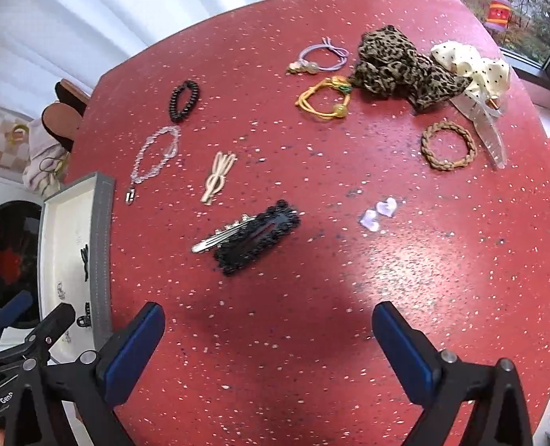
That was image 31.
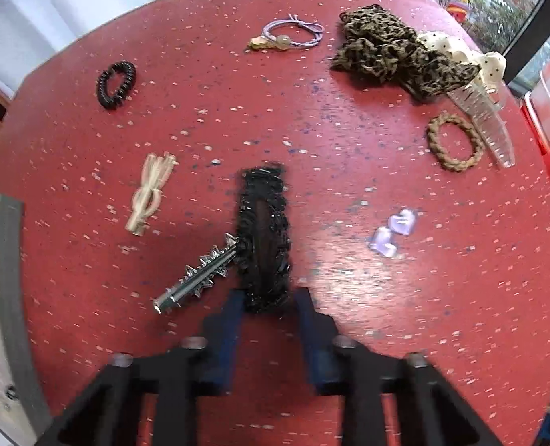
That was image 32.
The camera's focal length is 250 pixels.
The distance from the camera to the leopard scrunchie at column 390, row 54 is 11.5 cm.
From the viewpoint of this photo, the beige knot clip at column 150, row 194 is 12.2 cm away.
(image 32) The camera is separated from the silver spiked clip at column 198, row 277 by 10.4 cm.
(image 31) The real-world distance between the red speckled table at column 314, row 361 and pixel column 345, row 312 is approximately 4.9 cm.
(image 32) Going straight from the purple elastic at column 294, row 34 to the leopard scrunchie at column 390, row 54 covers 7.4 cm.
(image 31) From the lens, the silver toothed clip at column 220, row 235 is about 21.4 cm away.
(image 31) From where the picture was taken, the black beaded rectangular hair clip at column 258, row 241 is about 20.3 cm away.
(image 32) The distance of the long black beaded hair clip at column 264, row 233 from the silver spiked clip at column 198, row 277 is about 3.6 cm.
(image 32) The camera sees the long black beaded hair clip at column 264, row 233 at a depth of 11.2 cm.
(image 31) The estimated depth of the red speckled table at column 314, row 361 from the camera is 17.8 cm.
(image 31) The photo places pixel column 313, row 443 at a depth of 15.9 cm.
